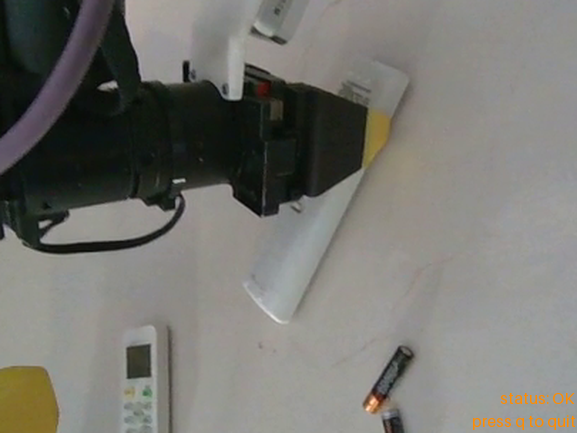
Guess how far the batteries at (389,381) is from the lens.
317 mm
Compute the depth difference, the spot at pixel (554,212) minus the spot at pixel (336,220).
-91 mm
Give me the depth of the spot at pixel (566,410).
256 mm
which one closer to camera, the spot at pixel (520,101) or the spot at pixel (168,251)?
The spot at pixel (520,101)
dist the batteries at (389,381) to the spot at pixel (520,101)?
171 mm
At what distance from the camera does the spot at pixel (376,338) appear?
337 mm
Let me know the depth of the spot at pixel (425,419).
306 mm
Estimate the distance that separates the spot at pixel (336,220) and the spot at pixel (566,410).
171 mm
